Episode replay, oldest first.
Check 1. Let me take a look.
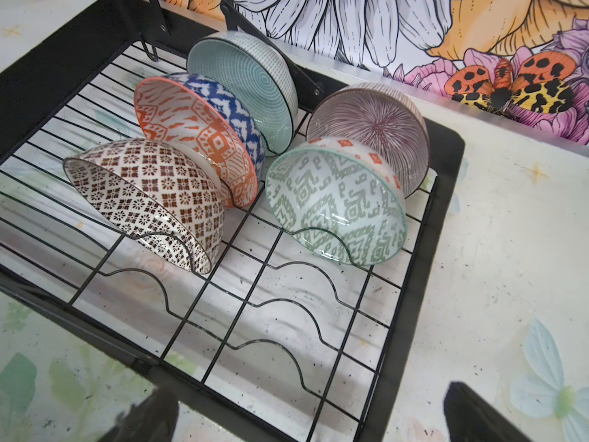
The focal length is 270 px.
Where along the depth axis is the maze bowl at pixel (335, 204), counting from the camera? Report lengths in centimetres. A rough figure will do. 27
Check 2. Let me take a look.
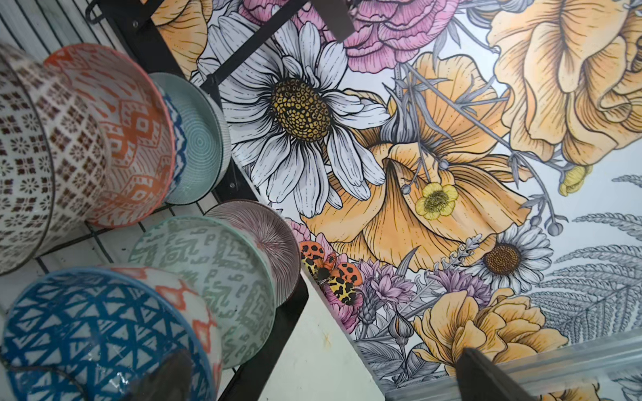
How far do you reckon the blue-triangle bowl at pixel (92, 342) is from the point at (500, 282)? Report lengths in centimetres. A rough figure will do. 53
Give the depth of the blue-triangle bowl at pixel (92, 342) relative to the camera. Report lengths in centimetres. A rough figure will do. 18
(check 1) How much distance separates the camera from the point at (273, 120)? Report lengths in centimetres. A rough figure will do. 26
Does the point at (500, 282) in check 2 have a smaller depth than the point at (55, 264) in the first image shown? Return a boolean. False
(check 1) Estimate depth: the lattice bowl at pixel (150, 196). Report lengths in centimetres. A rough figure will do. 17
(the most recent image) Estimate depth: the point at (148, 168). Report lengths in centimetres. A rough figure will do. 24
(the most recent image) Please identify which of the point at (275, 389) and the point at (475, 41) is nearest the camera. point at (275, 389)
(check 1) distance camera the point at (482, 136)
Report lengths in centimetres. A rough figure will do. 35
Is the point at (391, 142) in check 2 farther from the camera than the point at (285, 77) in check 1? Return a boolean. True
